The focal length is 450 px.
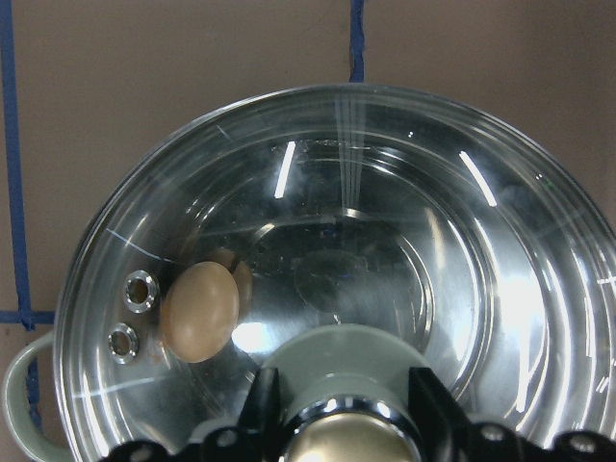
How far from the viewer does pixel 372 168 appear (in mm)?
252

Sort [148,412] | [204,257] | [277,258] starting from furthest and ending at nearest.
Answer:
[277,258] → [204,257] → [148,412]

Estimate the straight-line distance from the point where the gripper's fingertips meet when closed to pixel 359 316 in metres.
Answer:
0.137

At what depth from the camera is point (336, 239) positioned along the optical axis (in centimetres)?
29.1

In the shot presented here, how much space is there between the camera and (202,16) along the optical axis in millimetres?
307

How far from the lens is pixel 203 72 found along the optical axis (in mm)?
311

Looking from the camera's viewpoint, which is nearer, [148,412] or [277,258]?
[148,412]

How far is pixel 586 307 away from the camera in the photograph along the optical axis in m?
0.200

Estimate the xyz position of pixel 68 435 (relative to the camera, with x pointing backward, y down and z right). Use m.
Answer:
(-0.195, 0.090, -0.106)

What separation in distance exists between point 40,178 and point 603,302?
0.353 m

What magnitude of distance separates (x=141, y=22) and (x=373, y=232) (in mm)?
215

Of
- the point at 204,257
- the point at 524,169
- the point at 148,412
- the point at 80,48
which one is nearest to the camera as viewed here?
the point at 524,169

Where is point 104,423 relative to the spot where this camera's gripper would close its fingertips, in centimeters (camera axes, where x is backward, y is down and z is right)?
(-4.4, 3.0, -10.6)

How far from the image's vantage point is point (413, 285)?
293 millimetres

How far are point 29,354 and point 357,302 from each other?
18.6cm

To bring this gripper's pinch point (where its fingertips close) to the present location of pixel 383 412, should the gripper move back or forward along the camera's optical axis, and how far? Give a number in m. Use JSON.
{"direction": "back", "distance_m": 0.034}

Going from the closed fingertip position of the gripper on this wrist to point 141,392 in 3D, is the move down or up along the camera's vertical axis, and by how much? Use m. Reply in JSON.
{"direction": "down", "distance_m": 0.025}

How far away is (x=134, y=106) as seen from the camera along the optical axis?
315 mm

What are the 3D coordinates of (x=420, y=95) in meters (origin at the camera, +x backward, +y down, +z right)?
(-0.189, -0.057, 0.046)

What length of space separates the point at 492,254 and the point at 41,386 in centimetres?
33.7

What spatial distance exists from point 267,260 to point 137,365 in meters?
0.100

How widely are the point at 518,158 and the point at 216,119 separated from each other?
130mm

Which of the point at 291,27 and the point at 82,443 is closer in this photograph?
the point at 82,443

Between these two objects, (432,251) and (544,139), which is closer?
(432,251)

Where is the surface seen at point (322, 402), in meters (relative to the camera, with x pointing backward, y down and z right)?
(-0.128, 0.049, 0.004)

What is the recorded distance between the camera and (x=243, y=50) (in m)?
0.309

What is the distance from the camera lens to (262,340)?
0.955 feet
